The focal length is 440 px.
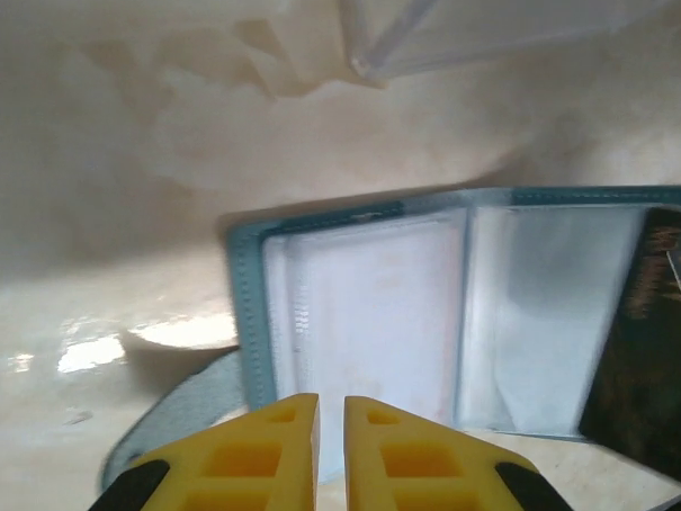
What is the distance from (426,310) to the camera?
0.15 m

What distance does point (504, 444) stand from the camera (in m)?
0.21

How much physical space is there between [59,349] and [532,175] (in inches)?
6.62

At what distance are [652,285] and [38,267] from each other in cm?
17.9

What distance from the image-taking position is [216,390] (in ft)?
0.46

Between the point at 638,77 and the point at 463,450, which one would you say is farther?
the point at 638,77

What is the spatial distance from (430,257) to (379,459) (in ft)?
0.29

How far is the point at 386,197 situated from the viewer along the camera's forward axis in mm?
147

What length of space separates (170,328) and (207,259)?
0.079 ft

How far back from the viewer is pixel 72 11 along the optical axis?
0.326 ft

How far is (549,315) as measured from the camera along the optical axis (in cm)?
16.1

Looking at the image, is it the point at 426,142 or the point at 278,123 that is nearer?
the point at 278,123

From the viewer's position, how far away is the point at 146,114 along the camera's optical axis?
0.11 m

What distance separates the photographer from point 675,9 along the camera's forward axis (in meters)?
0.17

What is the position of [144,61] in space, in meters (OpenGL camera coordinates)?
(-0.049, 0.048, -0.108)

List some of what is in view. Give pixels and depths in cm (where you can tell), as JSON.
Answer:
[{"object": "holder", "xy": [370, 307], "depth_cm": 14.4}, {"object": "clear plastic sleeve", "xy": [460, 27]}, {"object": "credit card", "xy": [643, 341], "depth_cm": 14.3}]

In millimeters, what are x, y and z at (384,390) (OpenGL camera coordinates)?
(16, -48, -158)

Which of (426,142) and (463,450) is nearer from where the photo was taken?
(463,450)
